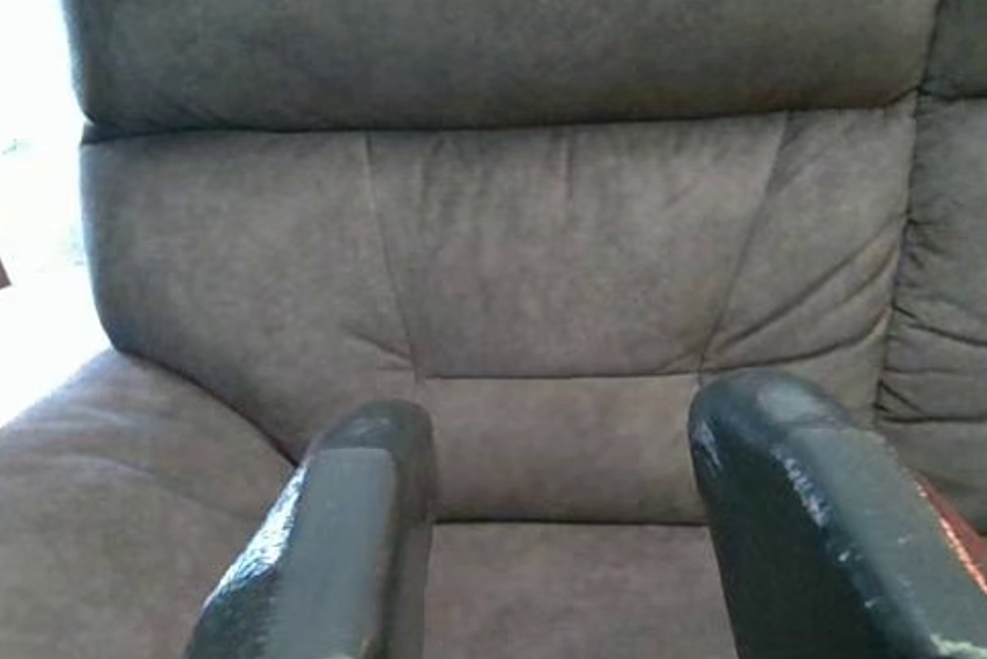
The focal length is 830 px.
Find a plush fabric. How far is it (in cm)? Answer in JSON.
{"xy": [184, 52], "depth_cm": 61.5}
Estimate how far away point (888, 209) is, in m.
0.60
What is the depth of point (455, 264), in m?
0.62
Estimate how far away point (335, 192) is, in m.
0.63
